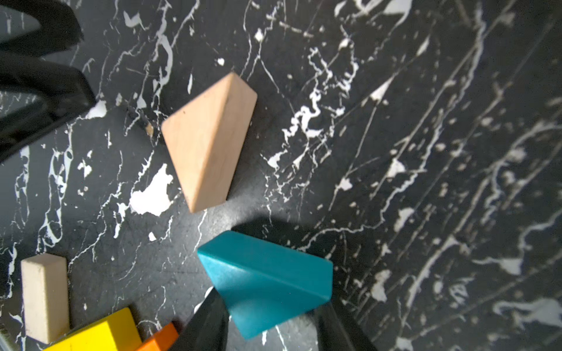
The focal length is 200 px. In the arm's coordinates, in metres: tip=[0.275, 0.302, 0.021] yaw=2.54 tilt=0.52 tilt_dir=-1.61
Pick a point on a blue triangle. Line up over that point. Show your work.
Blue triangle: pixel (272, 282)
Spot straight below the gripper: (274, 290)
Offset right in the image ≈ 0.006 m
Offset up in the image ≈ 0.015 m
Image right, in the arm's axes = (cos(yaw), sin(yaw)) = (cos(2.54), sin(2.54)) = (-0.824, 0.566)
Image up, in the arm's axes = (-sin(yaw), cos(yaw)) = (-0.566, -0.824)
Move = offset right · image right + offset up · image up = 0.006 · (-0.824, 0.566) + 0.015 · (-0.566, -0.824) = (-0.013, -0.009) m
Target = tip + move = (0.275, 0.302) + (-0.013, -0.009) = (0.262, 0.293) m
Distance to move = √((-0.013)² + (-0.009)²) = 0.016 m
Lined up to begin with (within 0.02 m)? 0.016 < 0.02, so yes
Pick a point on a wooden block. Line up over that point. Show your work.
Wooden block: pixel (203, 132)
Spot straight below the gripper: (274, 290)
Offset right in the image ≈ -0.025 m
Offset up in the image ≈ 0.069 m
Image right, in the arm's axes = (cos(yaw), sin(yaw)) = (cos(2.54), sin(2.54)) = (-0.824, 0.566)
Image up, in the arm's axes = (-sin(yaw), cos(yaw)) = (-0.566, -0.824)
Move = offset right · image right + offset up · image up = -0.025 · (-0.824, 0.566) + 0.069 · (-0.566, -0.824) = (-0.018, -0.071) m
Target = tip + move = (0.275, 0.302) + (-0.018, -0.071) = (0.257, 0.231) m
Distance to move = √((-0.018)² + (-0.071)²) = 0.073 m
Lined up to begin with (within 0.02 m)? 0.073 ≥ 0.02, so no
